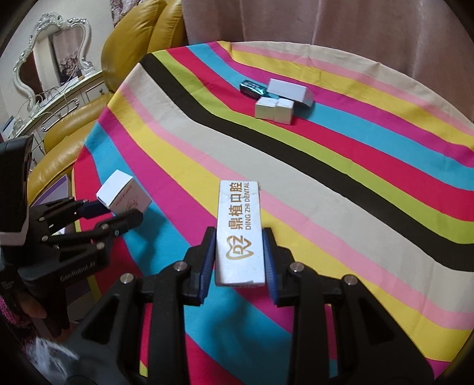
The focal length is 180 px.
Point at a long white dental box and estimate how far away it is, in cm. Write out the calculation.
Position in the image: (239, 231)
Edges: (217, 233), (262, 233)
Size in the image = 262 - 217 = 45 px
Real size ~ 2.9 cm
Distance from the camera = focal length * real size / size in the image = 180 * 2.9 / 45 = 11.6 cm
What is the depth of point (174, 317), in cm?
4.9
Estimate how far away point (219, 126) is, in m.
0.340
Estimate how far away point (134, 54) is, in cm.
39.1
